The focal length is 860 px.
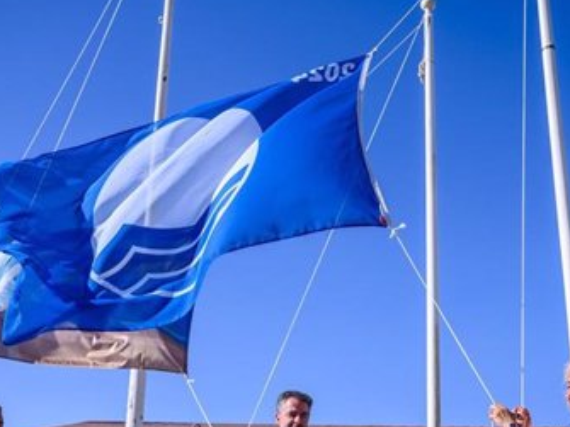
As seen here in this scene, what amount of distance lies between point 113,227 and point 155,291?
2.51 ft

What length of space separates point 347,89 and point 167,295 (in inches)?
86.1

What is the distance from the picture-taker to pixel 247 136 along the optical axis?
6.79 metres

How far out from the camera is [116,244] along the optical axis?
6.47 m

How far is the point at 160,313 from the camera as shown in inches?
236

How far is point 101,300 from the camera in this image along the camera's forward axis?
6.16m

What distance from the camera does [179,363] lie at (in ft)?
20.5

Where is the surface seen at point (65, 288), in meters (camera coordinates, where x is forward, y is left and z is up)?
(6.26, 1.64, -0.56)

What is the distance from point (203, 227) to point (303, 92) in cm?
142

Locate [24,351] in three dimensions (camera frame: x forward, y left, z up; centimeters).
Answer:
(644, 202, -107)

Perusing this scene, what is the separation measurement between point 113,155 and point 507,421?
4.17 m

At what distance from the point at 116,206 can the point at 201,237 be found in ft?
2.68

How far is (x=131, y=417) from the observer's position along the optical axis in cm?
695

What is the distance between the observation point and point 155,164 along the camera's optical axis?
6.86 meters

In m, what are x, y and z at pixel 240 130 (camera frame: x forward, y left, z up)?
(6.83, 0.36, 0.66)

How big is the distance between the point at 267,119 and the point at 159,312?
183 centimetres

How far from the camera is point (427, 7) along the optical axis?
11490 millimetres

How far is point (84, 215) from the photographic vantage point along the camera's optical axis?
6.70 metres
